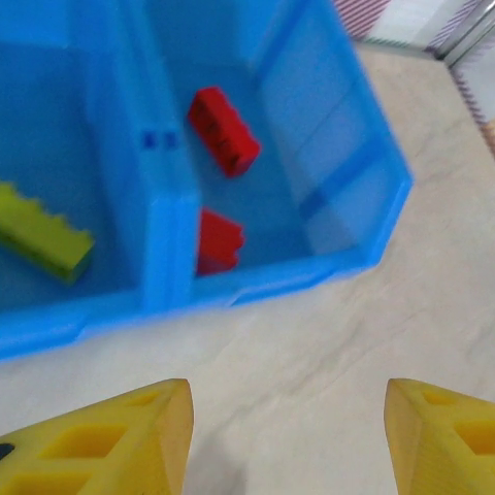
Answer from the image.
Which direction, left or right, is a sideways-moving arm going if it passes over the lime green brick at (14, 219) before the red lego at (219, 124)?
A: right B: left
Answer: A
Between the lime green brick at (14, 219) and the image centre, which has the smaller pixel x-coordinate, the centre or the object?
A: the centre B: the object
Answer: B
